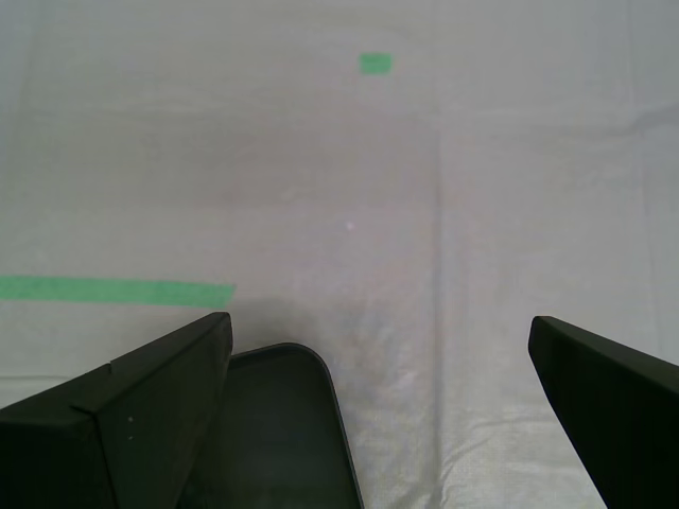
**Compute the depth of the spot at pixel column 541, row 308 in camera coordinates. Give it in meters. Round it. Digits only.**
0.32

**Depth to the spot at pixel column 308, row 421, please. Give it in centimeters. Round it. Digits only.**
30

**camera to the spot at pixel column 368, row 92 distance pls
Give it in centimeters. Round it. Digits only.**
35

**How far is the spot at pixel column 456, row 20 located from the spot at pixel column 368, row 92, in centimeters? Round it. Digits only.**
11

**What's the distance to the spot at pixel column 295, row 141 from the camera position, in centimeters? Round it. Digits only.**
34

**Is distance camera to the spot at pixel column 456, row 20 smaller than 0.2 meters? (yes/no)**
No

